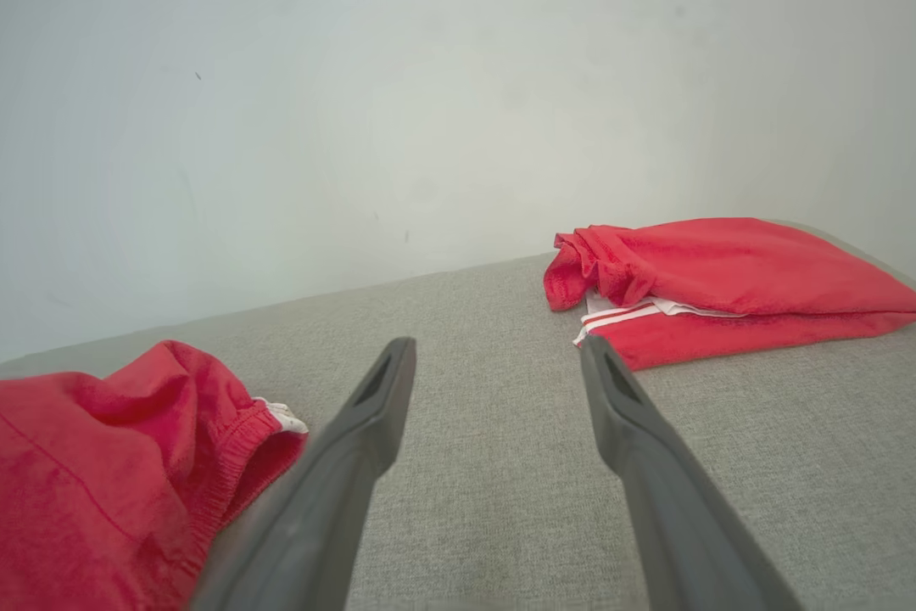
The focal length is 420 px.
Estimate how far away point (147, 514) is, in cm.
15.9
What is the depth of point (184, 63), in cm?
45.1
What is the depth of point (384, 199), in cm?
53.3
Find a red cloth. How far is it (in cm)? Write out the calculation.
Position in the image: (740, 266)
Endpoints: (548, 302), (895, 279)
Apparent size = √((895 − 548)² + (302 − 279)²) = 348 px
Real size ≈ 21.3 cm
Depth = focal length × real size ÷ apparent size = 420 × 21.3 ÷ 348 = 25.7 cm
